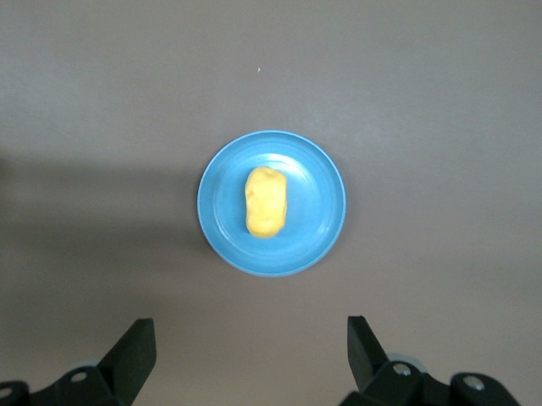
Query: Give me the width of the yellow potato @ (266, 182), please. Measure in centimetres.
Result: 5.0 cm
